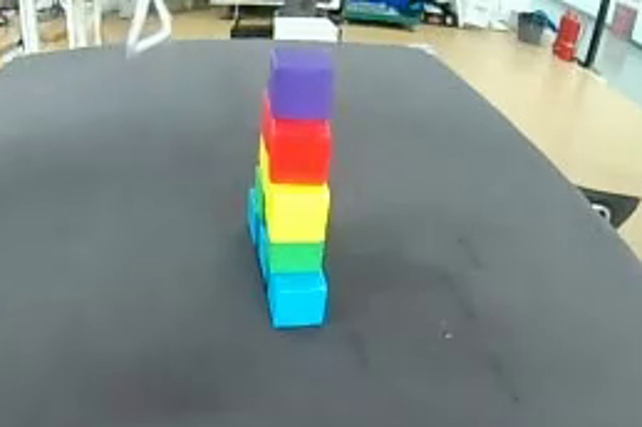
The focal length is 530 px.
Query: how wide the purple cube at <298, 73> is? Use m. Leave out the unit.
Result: 0.031
